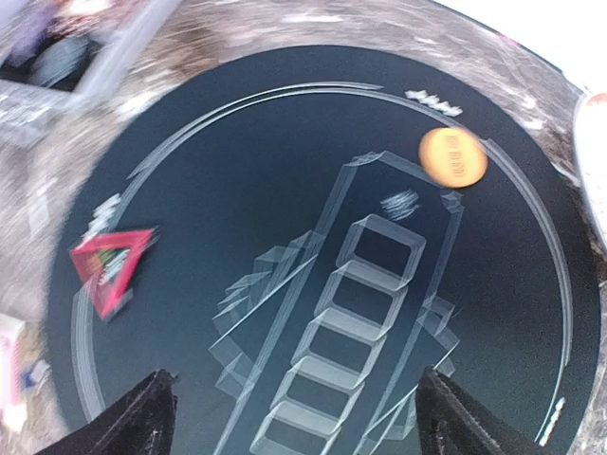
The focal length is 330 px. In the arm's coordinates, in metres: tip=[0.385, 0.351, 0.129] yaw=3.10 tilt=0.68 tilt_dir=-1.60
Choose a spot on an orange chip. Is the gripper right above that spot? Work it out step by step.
Orange chip: pixel (453, 160)
Spot straight below the gripper: (298, 348)
Offset right in the picture: about 0.120 m
Offset up in the picture: about 0.132 m
Picture right, in the arm's axes = (cos(yaw), sin(yaw)) = (cos(3.10), sin(3.10)) = (-0.999, 0.042)
Picture up, in the arm's axes = (-sin(yaw), cos(yaw)) = (-0.042, -0.999)
Move = offset right * picture right + offset up * picture up = 0.120 * (-0.999, 0.042) + 0.132 * (-0.042, -0.999) = (-0.125, -0.127) m
Target = tip + move = (0.385, 0.351) + (-0.125, -0.127) = (0.260, 0.224) m
Length of the move = sqrt((-0.125)^2 + (-0.127)^2) = 0.178 m
Lined up (within 0.02 m)? 0.178 >= 0.02, so no
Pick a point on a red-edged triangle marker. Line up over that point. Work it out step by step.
Red-edged triangle marker: pixel (106, 260)
Spot straight below the gripper: (298, 348)
Offset right in the picture: about -0.140 m
Offset up in the picture: about 0.056 m
Picture right, in the arm's axes = (cos(yaw), sin(yaw)) = (cos(3.10), sin(3.10)) = (-0.999, 0.042)
Picture up, in the arm's axes = (-sin(yaw), cos(yaw)) = (-0.042, -0.999)
Move = offset right * picture right + offset up * picture up = -0.140 * (-0.999, 0.042) + 0.056 * (-0.042, -0.999) = (0.138, -0.062) m
Target = tip + move = (0.385, 0.351) + (0.138, -0.062) = (0.523, 0.289) m
Length of the move = sqrt(0.138^2 + (-0.062)^2) = 0.151 m
Lined up before the move (within 0.02 m)? 0.151 >= 0.02, so no
